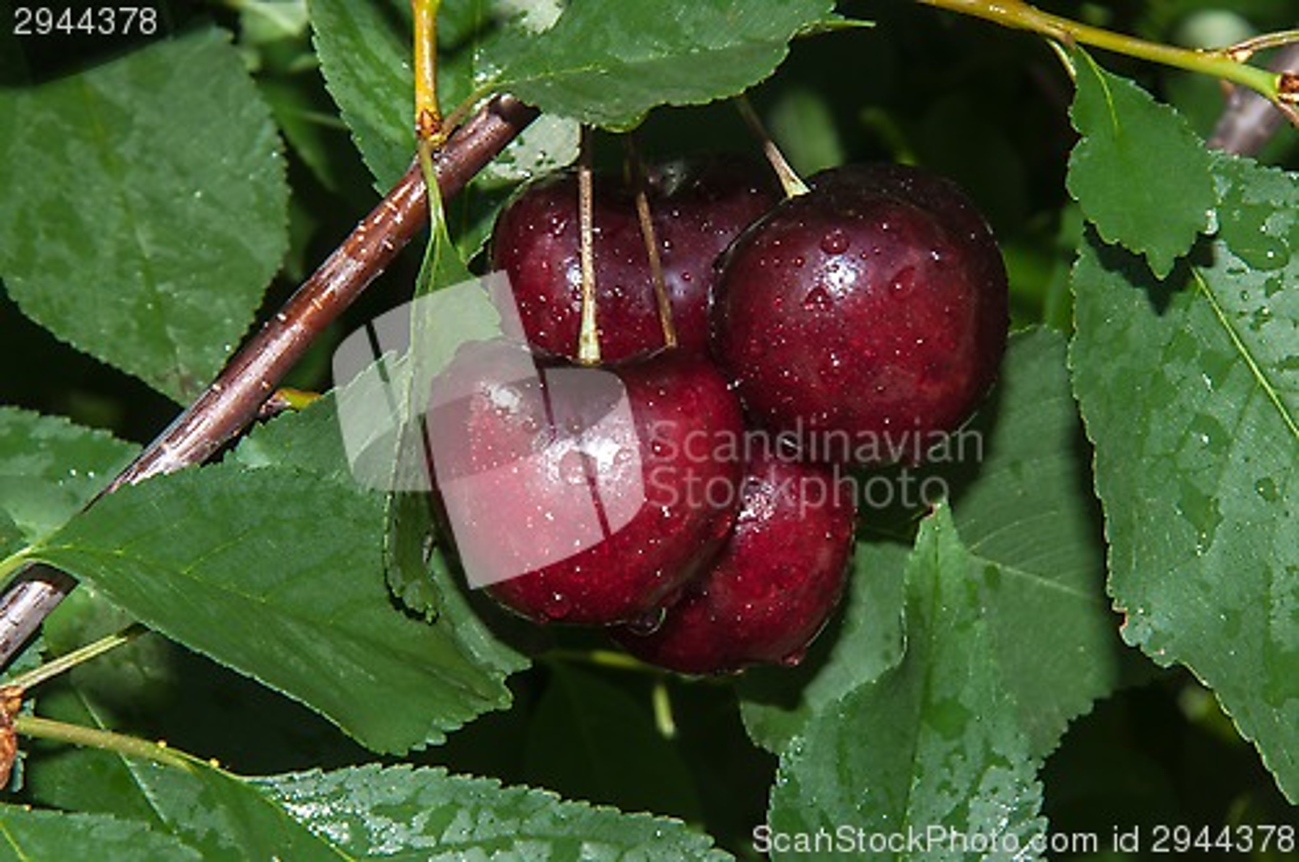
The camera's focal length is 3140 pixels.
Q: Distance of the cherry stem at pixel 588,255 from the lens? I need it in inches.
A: 10.0 inches
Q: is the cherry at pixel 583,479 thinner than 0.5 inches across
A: no
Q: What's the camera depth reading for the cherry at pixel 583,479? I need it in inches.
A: 9.5 inches
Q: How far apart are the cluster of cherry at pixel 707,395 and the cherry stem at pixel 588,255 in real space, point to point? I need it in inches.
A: 0.6 inches
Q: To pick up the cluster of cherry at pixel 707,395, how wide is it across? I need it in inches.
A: 1.6 inches
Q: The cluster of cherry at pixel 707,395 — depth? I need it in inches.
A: 9.7 inches
